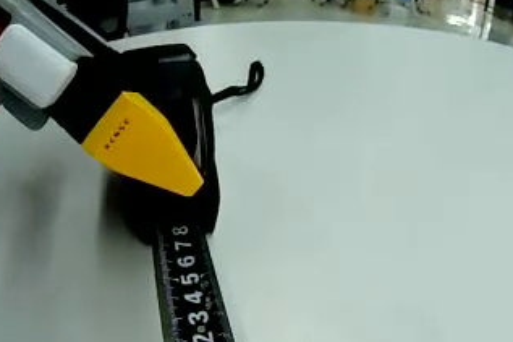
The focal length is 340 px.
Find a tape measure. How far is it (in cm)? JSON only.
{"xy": [198, 331], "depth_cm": 11.8}
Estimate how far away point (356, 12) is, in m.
3.252
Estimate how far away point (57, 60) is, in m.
0.113
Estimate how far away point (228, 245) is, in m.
0.173
